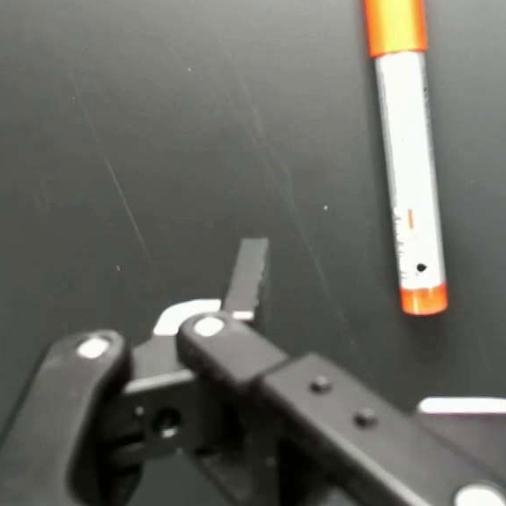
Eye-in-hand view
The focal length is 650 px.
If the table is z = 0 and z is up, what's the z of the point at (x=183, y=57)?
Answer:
approx. 0 millimetres
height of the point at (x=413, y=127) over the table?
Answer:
approx. 18 millimetres
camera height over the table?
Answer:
approx. 239 millimetres
